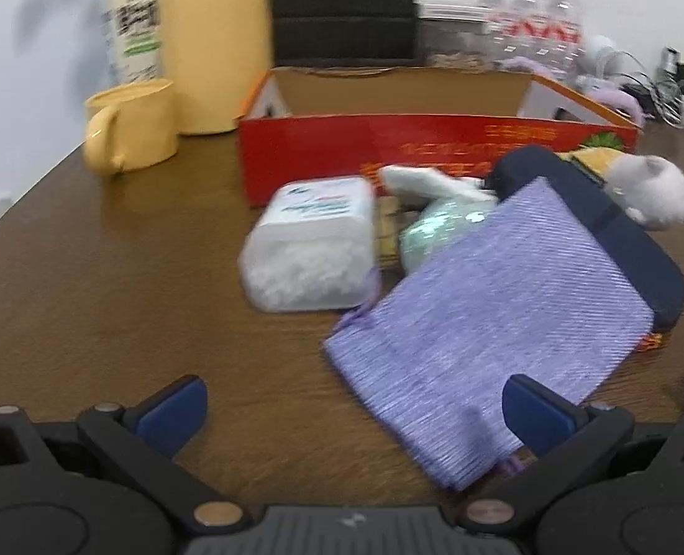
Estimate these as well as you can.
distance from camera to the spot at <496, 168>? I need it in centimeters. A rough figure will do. ~25 centimeters
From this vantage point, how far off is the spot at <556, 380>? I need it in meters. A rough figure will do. ~0.19 meters
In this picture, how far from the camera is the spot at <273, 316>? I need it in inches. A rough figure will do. ~10 inches
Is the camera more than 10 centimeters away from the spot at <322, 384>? yes
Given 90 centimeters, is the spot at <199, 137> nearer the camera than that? yes
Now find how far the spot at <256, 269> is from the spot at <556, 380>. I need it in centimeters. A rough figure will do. ~15 centimeters
